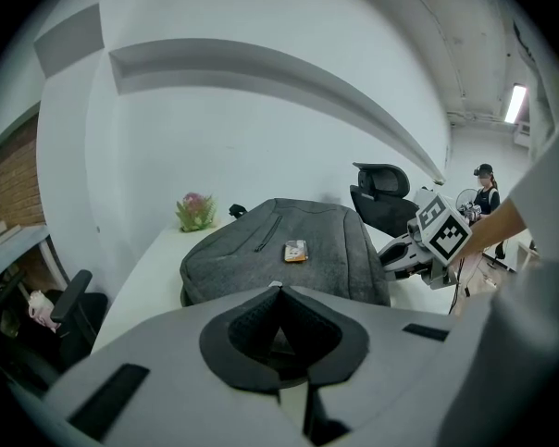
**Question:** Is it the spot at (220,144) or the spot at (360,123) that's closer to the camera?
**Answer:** The spot at (220,144), it seems.

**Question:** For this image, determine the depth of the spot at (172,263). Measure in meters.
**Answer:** The spot at (172,263) sits about 0.250 m away.

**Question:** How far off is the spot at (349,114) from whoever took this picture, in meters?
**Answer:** The depth is 0.746 m.

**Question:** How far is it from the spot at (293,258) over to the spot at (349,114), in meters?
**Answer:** The distance is about 1.053 m.

